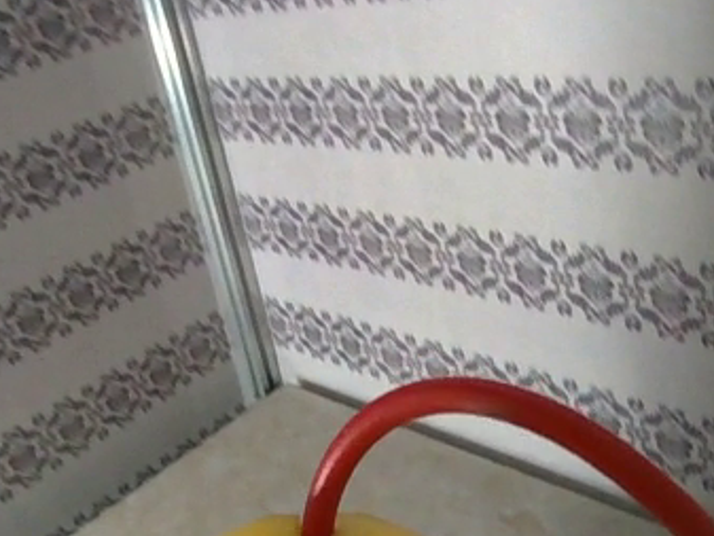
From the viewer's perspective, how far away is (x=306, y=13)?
0.755 metres

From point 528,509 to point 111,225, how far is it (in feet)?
1.647

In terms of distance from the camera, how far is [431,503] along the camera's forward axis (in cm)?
78.1

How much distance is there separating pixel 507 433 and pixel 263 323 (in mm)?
342

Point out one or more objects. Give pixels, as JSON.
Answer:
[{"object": "red strand", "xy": [558, 420]}]

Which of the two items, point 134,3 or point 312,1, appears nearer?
point 312,1

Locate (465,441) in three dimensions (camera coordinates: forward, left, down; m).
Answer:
(0.854, -0.108, 0.175)

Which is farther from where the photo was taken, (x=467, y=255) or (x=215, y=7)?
(x=215, y=7)

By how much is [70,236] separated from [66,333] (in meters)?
0.103

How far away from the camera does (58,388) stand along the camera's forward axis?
33.85 inches

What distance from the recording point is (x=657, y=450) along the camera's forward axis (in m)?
0.705

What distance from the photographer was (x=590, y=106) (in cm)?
61.4

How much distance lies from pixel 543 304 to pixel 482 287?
6.3 centimetres

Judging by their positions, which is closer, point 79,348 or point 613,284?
point 613,284

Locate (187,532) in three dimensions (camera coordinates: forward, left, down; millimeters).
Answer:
(800, 164, 255)

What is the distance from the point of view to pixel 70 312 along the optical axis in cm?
85.7

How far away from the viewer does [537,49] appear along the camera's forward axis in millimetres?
622

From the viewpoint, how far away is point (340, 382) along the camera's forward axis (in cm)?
97.2
